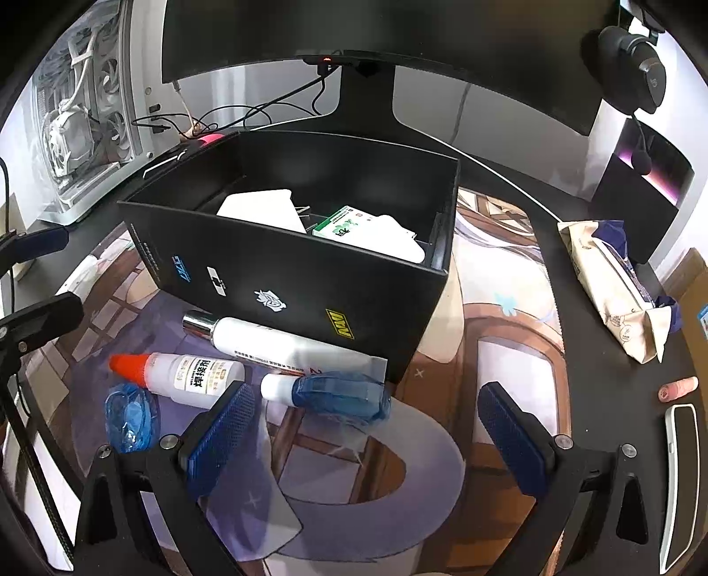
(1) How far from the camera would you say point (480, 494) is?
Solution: 9.4cm.
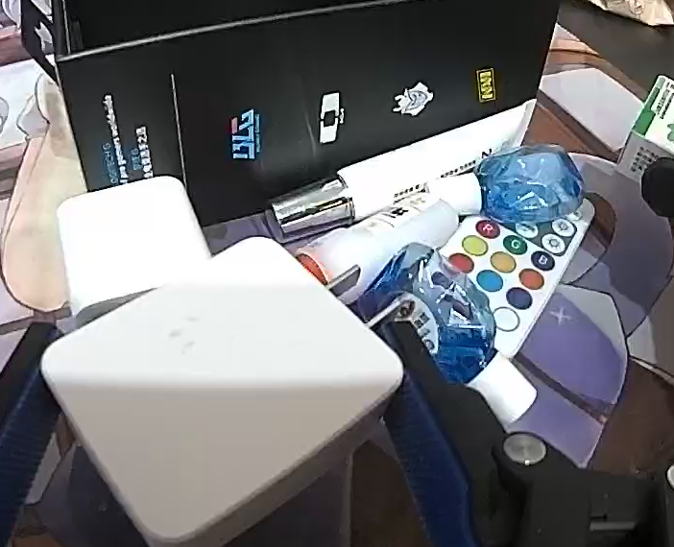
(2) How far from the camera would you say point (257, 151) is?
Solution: 18.0cm.
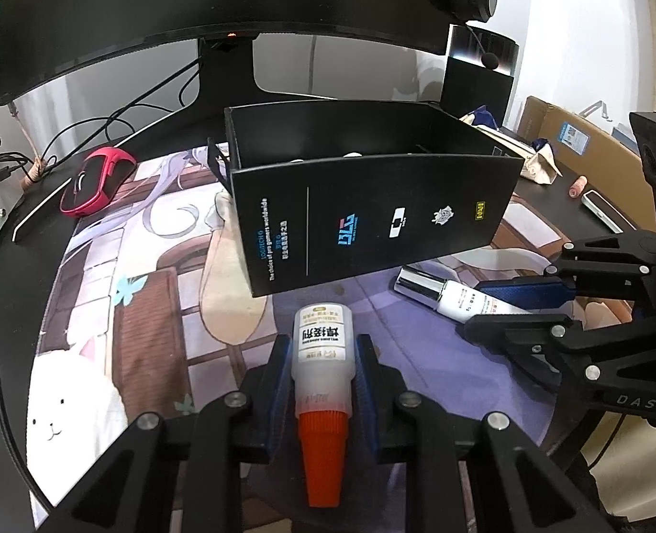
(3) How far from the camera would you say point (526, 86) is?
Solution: 46.4cm.
